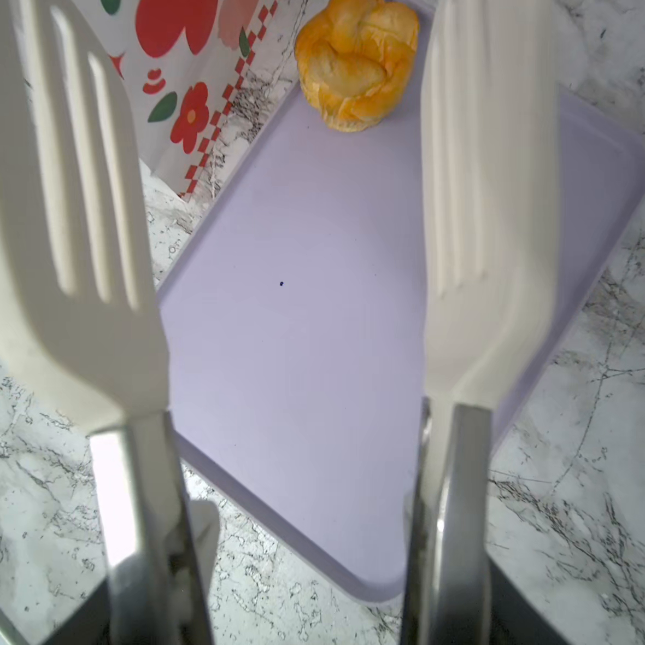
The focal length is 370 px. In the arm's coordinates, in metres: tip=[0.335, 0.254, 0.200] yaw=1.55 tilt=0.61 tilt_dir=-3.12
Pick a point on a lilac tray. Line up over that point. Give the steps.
Lilac tray: at (293, 293)
Going straight down, the gripper lands at: (320, 416)
Gap right in the picture ≈ -0.022 m
Gap up in the picture ≈ 0.089 m
Picture right, in the arm's axes = (cos(yaw), sin(yaw)) = (cos(1.55), sin(1.55)) = (0.021, 1.000)
Picture up, in the arm's axes = (-sin(yaw), cos(yaw)) = (-1.000, 0.021)
Move = gap right * picture right + gap up * picture up = -0.022 * (0.021, 1.000) + 0.089 * (-1.000, 0.021) = (-0.089, -0.020) m
Goal = tip + move = (0.335, 0.254) + (-0.089, -0.020) = (0.246, 0.234) m
Length of the move = sqrt((-0.089)^2 + (-0.020)^2) = 0.091 m
Lined up before moving (within 0.02 m)? 0.091 >= 0.02, so no
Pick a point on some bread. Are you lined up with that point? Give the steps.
Bread: at (358, 42)
Going straight down, the gripper lands at: (320, 416)
Gap right in the picture ≈ 0.026 m
Gap up in the picture ≈ 0.244 m
Picture right, in the arm's axes = (cos(yaw), sin(yaw)) = (cos(1.55), sin(1.55)) = (0.021, 1.000)
Picture up, in the arm's axes = (-sin(yaw), cos(yaw)) = (-1.000, 0.021)
Move = gap right * picture right + gap up * picture up = 0.026 * (0.021, 1.000) + 0.244 * (-1.000, 0.021) = (-0.243, 0.031) m
Goal = tip + move = (0.335, 0.254) + (-0.243, 0.031) = (0.092, 0.285) m
Length of the move = sqrt((-0.243)^2 + 0.031^2) = 0.245 m
Lined up (within 0.02 m)? 0.245 >= 0.02, so no
